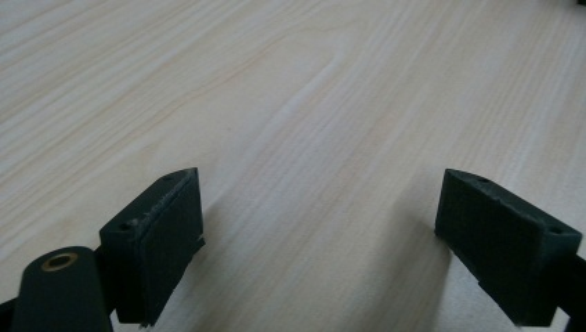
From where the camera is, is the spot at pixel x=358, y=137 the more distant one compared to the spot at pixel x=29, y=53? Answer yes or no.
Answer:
No
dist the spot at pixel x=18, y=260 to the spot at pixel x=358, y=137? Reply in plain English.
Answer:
Somewhere around 12.5 centimeters.
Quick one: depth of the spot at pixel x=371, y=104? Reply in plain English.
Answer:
Roughly 12.9 centimeters from the viewpoint.
